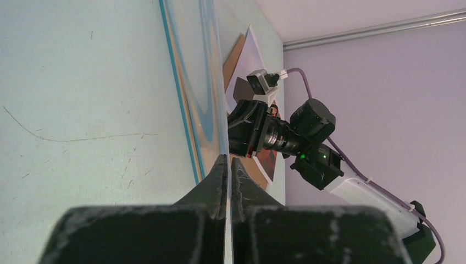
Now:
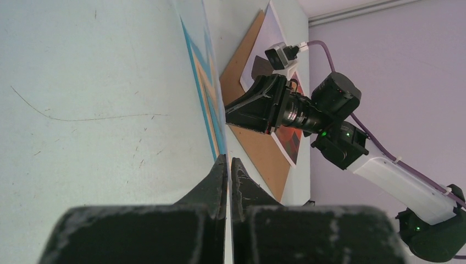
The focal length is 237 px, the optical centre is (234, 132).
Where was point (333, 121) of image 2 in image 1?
[311, 144]
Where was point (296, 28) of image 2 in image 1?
[272, 53]
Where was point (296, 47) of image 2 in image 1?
[276, 75]
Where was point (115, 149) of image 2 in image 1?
[104, 169]
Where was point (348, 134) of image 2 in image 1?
[325, 156]
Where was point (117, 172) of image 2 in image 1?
[105, 194]
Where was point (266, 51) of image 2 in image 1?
[248, 77]
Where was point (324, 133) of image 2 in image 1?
[303, 156]
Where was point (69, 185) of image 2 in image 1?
[56, 208]
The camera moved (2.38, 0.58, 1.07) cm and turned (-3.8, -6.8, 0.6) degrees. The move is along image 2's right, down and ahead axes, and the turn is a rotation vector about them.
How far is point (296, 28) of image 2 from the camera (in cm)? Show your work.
Match in image 1: (272, 53)
Lens distortion: small
Without the rotation = (272, 53) rotated by (3.8, 6.8, -0.6) degrees = (302, 32)
Shift in x = 302 - 296 = 6 px, too small to triangulate
Depth by eye ≈ 78.4 cm
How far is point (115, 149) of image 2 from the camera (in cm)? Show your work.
Match in image 1: (104, 169)
Lens distortion: small
Without the rotation = (104, 169) rotated by (3.8, 6.8, -0.6) degrees = (140, 153)
Shift in x = 140 - 115 = 25 px
Pixels from centre = 140 - 234 = -94 px
Depth = (focal length · move right - pixels from centre · move ahead) / shift = (237 · 2.38 - (-94) · 1.07) / 25 = (564.06 - (-100.58)) / 25 = 664.64 / 25 = 26.6 cm
